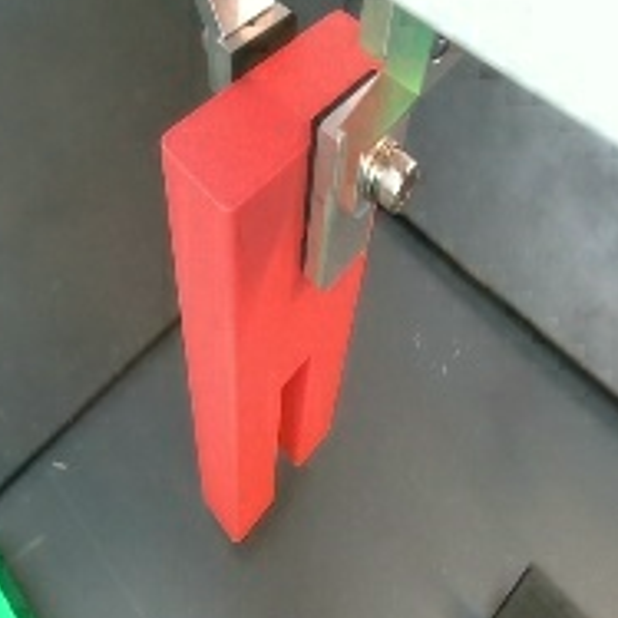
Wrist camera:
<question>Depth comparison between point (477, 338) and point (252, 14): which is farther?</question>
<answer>point (477, 338)</answer>
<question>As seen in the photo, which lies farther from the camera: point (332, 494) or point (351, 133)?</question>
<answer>point (332, 494)</answer>
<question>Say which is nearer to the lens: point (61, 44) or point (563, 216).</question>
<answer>point (61, 44)</answer>
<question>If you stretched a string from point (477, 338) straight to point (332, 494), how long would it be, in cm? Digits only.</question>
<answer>12.6</answer>
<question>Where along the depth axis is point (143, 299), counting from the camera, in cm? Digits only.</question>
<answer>29.4</answer>
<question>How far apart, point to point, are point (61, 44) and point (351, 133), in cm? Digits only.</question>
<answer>20.9</answer>
